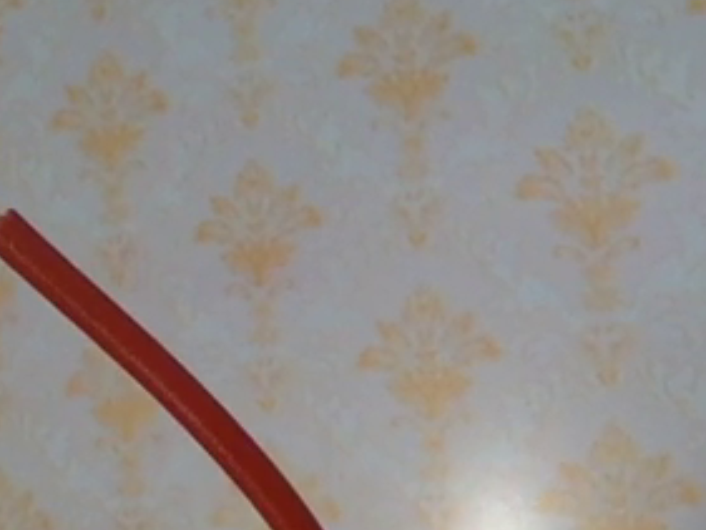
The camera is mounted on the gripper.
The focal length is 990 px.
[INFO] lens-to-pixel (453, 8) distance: 413 millimeters
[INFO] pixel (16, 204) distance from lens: 474 millimeters
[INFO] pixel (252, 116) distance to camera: 438 millimeters
